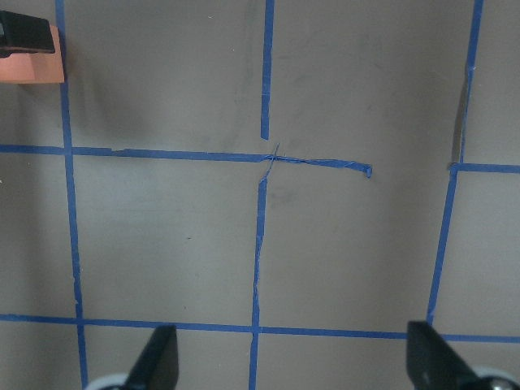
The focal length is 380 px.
(1) The distance from the gripper fingertips to the orange block is what, in m? A rough figure will do.
Solution: Approximately 0.40 m
